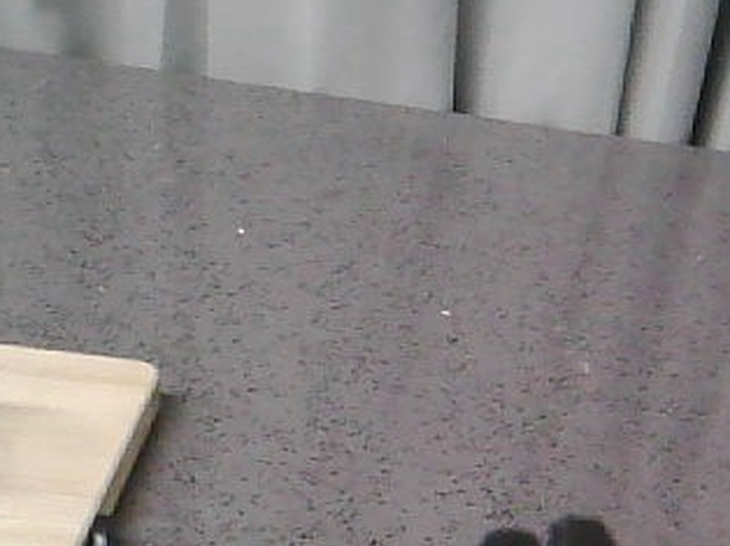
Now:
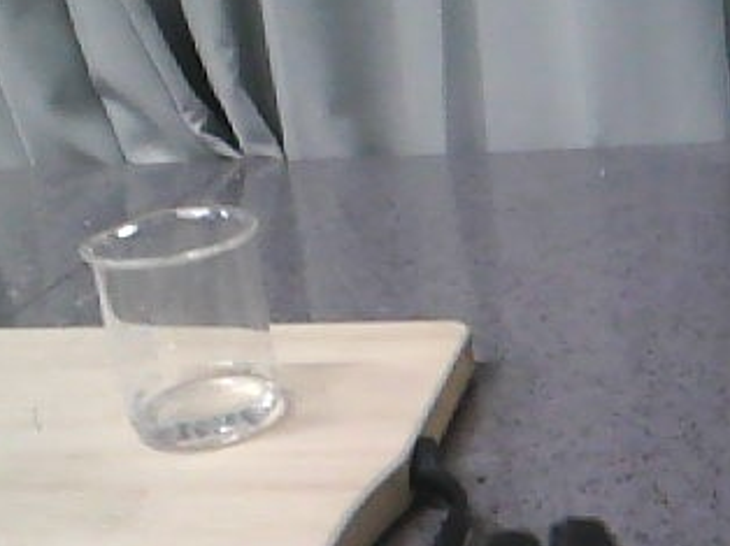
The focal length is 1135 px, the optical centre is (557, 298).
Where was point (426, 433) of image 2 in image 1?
[104, 509]
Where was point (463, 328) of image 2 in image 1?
[153, 370]
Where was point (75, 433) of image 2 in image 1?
out of view
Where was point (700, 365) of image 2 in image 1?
[369, 425]
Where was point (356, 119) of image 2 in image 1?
[66, 15]
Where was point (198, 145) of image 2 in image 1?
out of view
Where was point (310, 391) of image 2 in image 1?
out of view
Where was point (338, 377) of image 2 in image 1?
[22, 427]
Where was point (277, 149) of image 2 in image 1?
out of view
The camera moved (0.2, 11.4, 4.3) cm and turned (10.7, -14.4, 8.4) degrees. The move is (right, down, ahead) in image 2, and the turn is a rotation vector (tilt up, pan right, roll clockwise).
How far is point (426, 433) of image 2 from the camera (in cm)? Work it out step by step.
Same point in image 1: (104, 509)
Lens distortion: small
Corrected for the turn = (104, 509) rotated by (-10.7, 14.4, -8.4) degrees = (444, 763)
Shift in y = 763 - 433 = 330 px
Pixels from centre = 763 - 298 = 465 px
Depth = (focal length * move down - pixels from centre * move ahead) / shift = (1135 * 11.4 - 465 * 4.3) / 330 = (12939 - 1999.5) / 330 = 10939.5 / 330 = 33.1 cm
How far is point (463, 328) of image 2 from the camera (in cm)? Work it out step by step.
Same point in image 1: (153, 370)
Lens distortion: small
Corrected for the turn = (153, 370) rotated by (-10.7, 14.4, -8.4) degrees = (475, 616)
Shift in y = 616 - 328 = 288 px
Pixels from centre = 616 - 298 = 318 px
Depth = (focal length * move down - pixels from centre * move ahead) / shift = (1135 * 11.4 - 318 * 4.3) / 288 = (12939 - 1367.4) / 288 = 11571.6 / 288 = 40.2 cm
